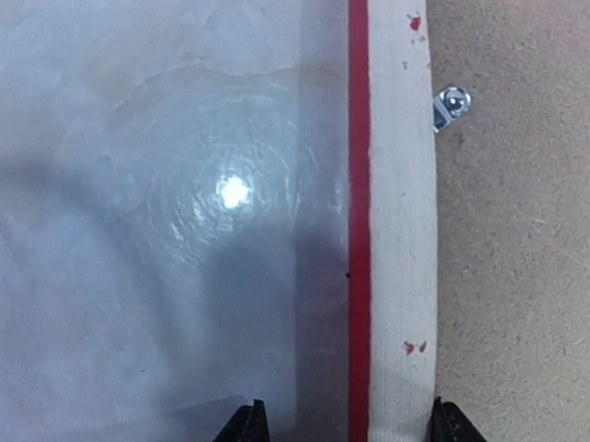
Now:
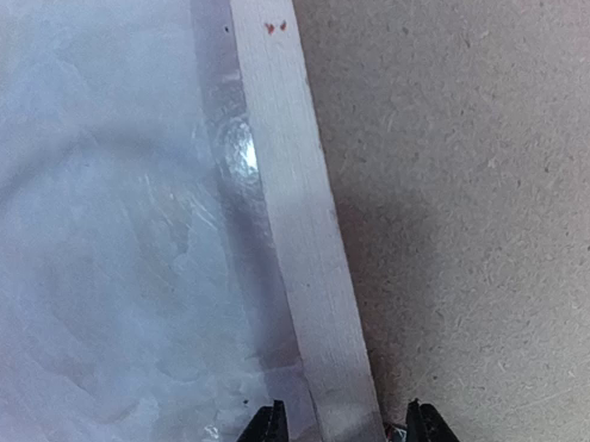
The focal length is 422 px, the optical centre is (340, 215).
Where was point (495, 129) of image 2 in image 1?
[554, 417]
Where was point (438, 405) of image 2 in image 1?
on the gripper
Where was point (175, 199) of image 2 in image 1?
hidden
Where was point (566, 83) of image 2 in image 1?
out of view
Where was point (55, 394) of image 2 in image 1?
out of view
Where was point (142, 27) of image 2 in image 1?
[241, 233]
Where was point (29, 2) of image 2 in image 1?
[92, 121]
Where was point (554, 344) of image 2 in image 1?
out of view
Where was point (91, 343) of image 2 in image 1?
out of view
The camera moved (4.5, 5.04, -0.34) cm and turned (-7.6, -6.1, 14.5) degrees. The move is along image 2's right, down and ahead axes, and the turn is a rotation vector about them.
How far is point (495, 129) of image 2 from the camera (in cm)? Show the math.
In image 1: (554, 417)
Lens distortion: too large to triangulate
Depth ≈ 10.6 cm
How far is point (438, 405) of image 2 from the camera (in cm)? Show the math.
In image 1: it moves with the camera, so can't triangulate
Depth ≈ 10.7 cm
